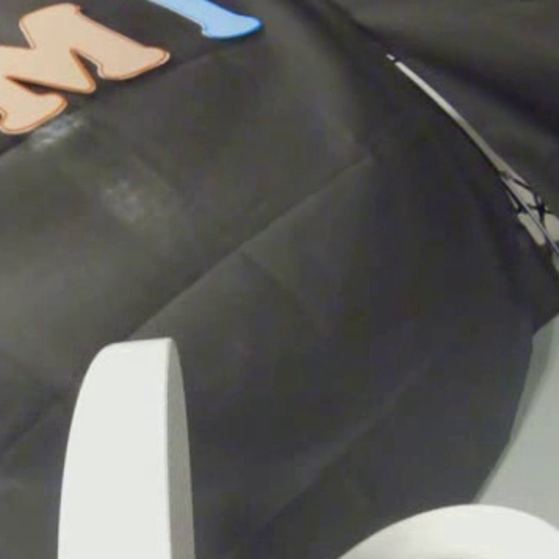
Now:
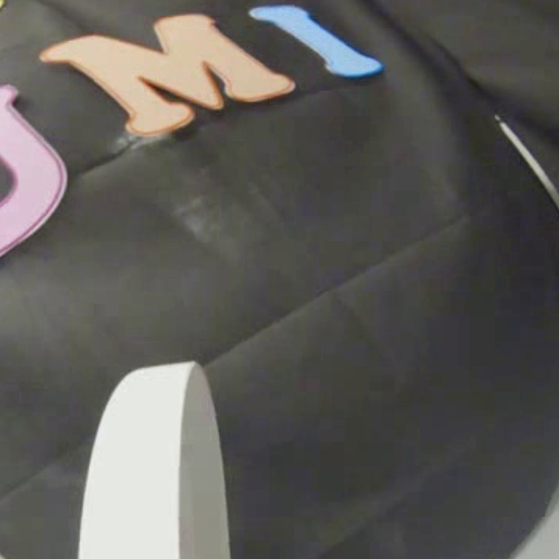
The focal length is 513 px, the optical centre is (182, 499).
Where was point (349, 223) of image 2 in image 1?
[243, 180]
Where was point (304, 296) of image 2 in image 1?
[207, 262]
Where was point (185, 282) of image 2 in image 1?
[83, 268]
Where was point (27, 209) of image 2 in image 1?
out of view
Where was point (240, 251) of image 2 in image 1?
[133, 227]
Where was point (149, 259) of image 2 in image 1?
[42, 251]
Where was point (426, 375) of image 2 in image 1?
[352, 321]
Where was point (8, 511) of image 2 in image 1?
out of view
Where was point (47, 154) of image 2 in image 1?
out of view
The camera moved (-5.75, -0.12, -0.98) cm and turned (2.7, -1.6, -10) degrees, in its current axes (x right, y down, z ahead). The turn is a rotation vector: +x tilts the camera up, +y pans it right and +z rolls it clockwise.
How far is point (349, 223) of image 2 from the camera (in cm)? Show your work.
Match in image 1: (243, 180)
Lens distortion: too large to triangulate
Depth by eye ~ 63.8 cm
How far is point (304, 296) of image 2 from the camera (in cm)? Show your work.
Match in image 1: (207, 262)
Lens distortion: too large to triangulate
Depth by eye ~ 65.7 cm
